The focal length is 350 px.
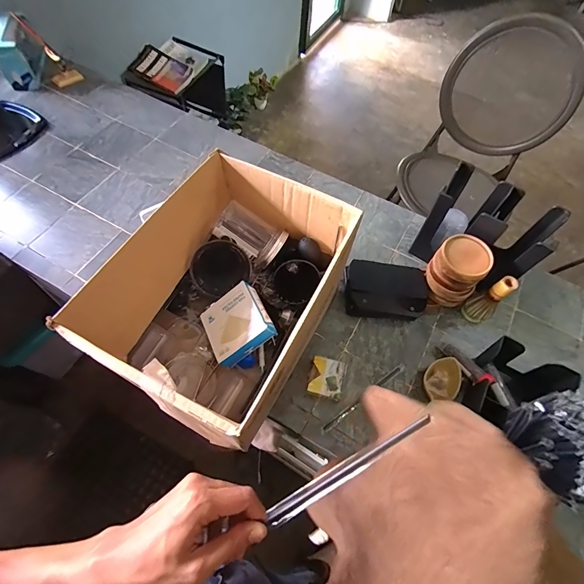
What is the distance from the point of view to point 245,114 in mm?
2532

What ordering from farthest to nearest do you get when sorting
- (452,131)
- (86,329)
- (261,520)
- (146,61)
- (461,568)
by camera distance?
(146,61) > (452,131) > (86,329) > (261,520) > (461,568)

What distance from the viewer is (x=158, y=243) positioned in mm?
584

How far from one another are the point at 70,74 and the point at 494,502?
156.4 centimetres

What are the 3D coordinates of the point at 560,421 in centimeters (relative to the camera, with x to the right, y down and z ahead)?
(36.7, 17.8, 48.0)

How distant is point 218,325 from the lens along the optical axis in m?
0.638

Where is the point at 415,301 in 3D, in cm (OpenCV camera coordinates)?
(26.4, 2.1, 74.8)

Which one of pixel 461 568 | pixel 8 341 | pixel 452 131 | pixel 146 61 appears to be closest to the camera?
pixel 461 568

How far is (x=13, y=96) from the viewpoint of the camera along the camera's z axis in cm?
118.9

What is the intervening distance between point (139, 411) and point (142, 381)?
151.8cm

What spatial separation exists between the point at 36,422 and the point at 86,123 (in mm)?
1170

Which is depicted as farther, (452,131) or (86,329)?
(452,131)

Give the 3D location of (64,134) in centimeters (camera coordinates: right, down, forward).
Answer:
(-70.5, -48.9, 108.5)

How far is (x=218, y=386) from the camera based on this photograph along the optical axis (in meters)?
0.629

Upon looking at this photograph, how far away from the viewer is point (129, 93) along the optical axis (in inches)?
44.68

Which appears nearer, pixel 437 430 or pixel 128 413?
pixel 437 430

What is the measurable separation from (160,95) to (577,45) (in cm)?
164.1

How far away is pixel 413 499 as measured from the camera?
32.6 cm

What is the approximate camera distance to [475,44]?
1.202 m

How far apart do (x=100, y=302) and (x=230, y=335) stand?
21.1 centimetres

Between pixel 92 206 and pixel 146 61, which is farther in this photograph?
pixel 146 61

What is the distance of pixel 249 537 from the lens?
304mm

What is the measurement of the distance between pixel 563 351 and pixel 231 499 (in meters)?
0.803
